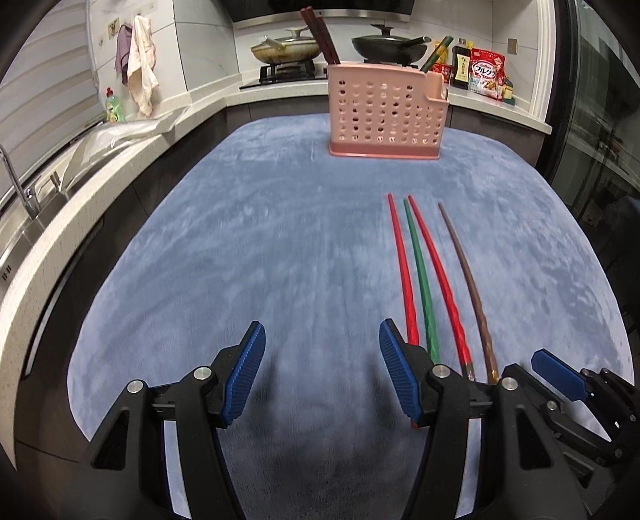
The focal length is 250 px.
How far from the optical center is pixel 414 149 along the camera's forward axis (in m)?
0.341

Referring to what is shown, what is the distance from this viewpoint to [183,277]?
0.683 ft

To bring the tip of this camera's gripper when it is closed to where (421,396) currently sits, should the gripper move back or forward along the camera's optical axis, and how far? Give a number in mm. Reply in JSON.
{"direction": "back", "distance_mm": 65}

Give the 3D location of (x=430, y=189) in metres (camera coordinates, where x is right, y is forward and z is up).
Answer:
(0.143, 0.290, 0.092)

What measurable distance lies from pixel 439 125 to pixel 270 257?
32.3cm

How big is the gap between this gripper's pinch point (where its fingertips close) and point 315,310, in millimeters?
53

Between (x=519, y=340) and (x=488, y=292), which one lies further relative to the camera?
(x=488, y=292)

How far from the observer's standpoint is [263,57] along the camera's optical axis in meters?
0.716

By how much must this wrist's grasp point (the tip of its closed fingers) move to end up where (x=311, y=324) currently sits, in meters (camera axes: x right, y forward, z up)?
(-0.007, 0.045, -0.012)

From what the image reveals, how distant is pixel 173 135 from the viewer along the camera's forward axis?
1.465 feet

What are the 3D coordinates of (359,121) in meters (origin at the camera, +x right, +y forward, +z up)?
(0.056, 0.313, 0.200)

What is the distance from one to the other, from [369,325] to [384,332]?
0.065m

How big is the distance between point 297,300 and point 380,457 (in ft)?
0.427

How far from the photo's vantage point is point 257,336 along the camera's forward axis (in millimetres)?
107

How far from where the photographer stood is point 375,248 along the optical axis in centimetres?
22.3

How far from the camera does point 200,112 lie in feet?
1.779

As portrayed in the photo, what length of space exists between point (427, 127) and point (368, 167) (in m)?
0.120

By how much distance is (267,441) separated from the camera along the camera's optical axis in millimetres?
120

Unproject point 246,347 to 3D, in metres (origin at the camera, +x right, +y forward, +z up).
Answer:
(-0.031, 0.095, -0.037)

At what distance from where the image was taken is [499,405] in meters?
0.052

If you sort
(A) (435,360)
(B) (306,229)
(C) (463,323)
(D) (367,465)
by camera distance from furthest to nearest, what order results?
(B) (306,229) > (C) (463,323) > (A) (435,360) > (D) (367,465)

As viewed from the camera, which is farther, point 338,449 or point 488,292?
point 488,292

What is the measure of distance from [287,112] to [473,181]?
0.660 m

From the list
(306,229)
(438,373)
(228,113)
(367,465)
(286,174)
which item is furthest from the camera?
(228,113)

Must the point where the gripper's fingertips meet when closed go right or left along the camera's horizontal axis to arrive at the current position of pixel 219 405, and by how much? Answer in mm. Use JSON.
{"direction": "left", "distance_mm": 32}

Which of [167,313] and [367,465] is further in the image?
[167,313]

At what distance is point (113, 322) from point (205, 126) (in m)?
0.644
